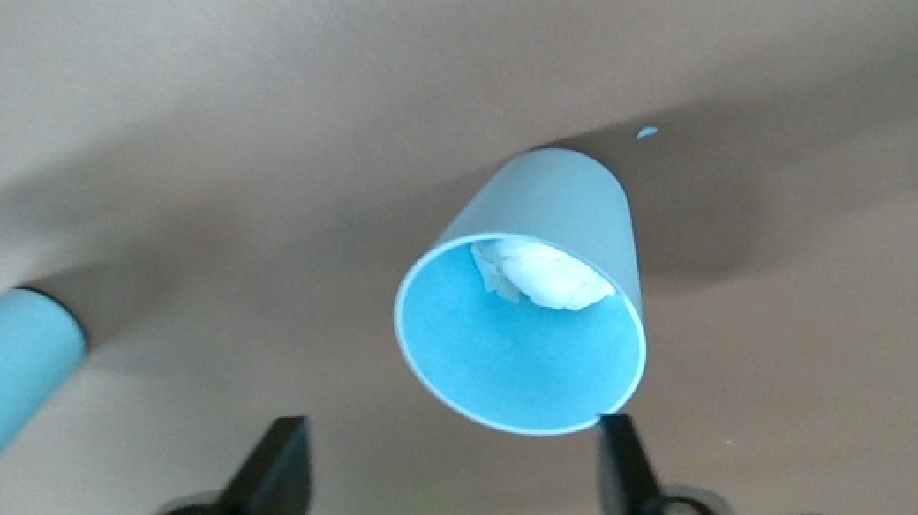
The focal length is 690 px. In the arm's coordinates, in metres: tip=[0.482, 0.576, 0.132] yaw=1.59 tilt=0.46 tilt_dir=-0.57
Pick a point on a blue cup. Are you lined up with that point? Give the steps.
Blue cup: at (4, 355)
Spot straight below the gripper: (556, 186)
Gap right in the image ≈ -0.254 m
Gap up in the image ≈ -0.091 m
Image right, in the arm's axes = (cos(yaw), sin(yaw)) = (cos(1.59), sin(1.59)) = (-0.019, 1.000)
Image up, in the arm's axes = (-sin(yaw), cos(yaw)) = (-1.000, -0.019)
Move = gap right · image right + gap up · image up = -0.254 · (-0.019, 1.000) + (-0.091) · (-1.000, -0.019) = (0.096, -0.252) m
Goal = tip + move = (0.482, 0.576) + (0.096, -0.252) = (0.578, 0.324) m
Length of the move = √(0.096² + (-0.252)²) = 0.270 m
Lined up (within 0.02 m)? 0.270 ≥ 0.02, so no
